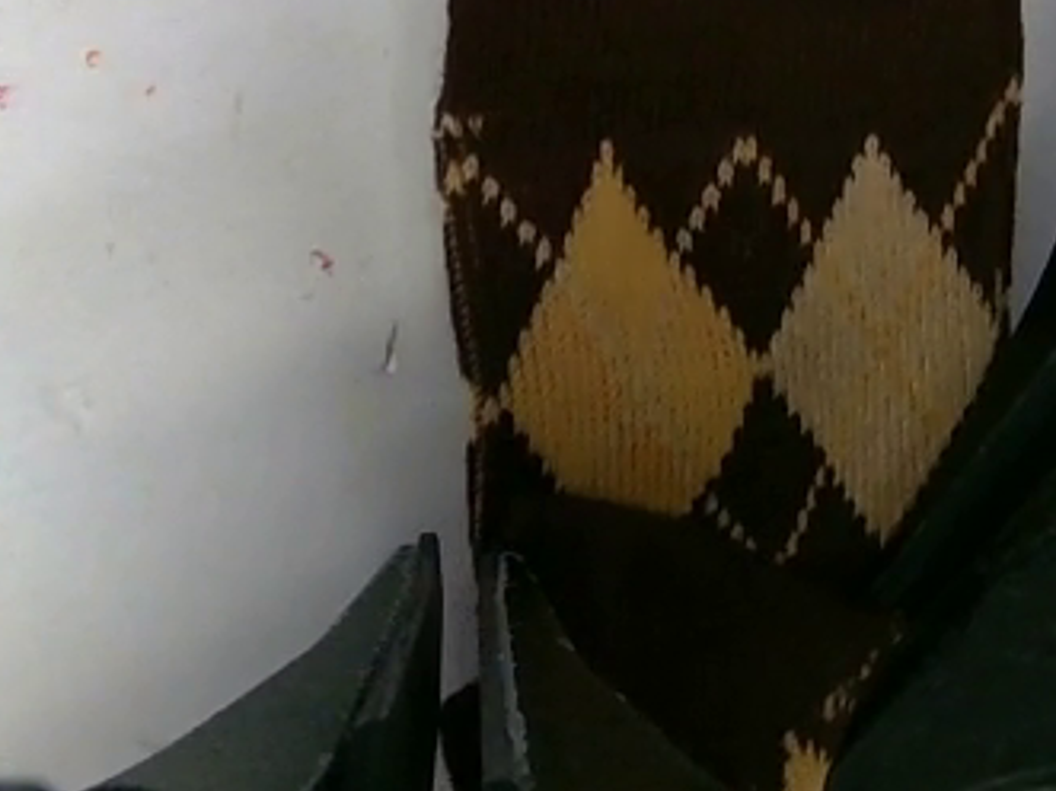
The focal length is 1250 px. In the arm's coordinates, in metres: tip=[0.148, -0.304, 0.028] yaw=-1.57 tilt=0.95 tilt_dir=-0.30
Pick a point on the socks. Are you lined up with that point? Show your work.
Socks: pixel (738, 295)
Where the gripper would land if lowered vertically: (408, 561)
Gap right in the image ≈ 0.036 m
Gap up in the image ≈ 0.036 m
Image right, in the arm's axes = (cos(yaw), sin(yaw)) = (cos(-1.57), sin(-1.57)) = (0.001, -1.000)
Image up, in the arm's axes = (-sin(yaw), cos(yaw)) = (1.000, 0.001)
Move = gap right × image right + gap up × image up = 0.036 × (0.001, -1.000) + 0.036 × (1.000, 0.001) = (0.036, -0.036) m
Goal = tip + move = (0.148, -0.304) + (0.036, -0.036) = (0.184, -0.340) m
Distance to move = √(0.036² + (-0.036)²) = 0.051 m
Lined up (within 0.02 m)? 0.051 ≥ 0.02, so no
